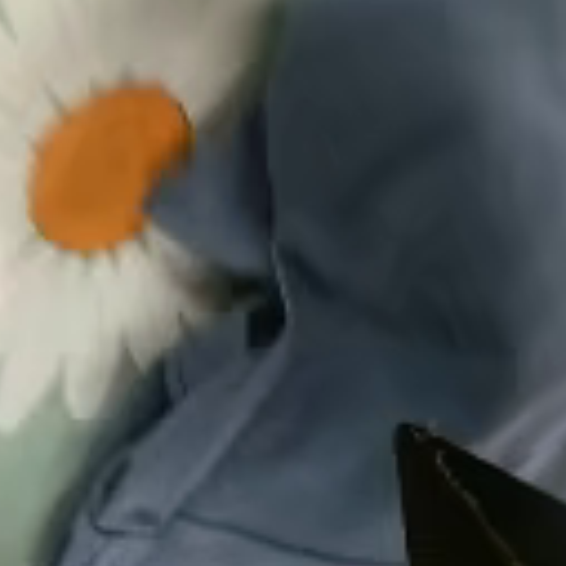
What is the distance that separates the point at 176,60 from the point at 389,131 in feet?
0.19

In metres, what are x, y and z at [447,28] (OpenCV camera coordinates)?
(0.037, -0.057, 0.246)

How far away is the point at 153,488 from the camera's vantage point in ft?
0.83

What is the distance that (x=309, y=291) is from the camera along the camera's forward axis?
25.7 centimetres

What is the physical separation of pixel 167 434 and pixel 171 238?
0.05 meters

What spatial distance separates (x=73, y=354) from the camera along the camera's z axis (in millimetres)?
227

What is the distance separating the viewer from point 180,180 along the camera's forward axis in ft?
0.74

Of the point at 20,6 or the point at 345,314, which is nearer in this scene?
the point at 20,6

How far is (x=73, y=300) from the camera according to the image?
221 millimetres

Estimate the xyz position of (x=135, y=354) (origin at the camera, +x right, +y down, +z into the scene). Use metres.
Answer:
(-0.033, 0.016, 0.241)

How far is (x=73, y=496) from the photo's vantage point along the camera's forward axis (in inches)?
9.76

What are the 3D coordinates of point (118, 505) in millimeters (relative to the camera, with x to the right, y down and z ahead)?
(-39, 53, 250)

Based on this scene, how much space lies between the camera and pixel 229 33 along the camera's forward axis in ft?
0.72

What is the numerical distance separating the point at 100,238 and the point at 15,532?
7.4 centimetres

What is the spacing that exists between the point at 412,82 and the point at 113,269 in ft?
0.26

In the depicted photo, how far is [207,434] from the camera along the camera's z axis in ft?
0.84

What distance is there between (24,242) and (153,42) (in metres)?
0.05

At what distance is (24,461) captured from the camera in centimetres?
23.2

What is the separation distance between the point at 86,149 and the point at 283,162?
5.4 centimetres

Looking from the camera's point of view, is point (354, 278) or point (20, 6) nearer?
point (20, 6)
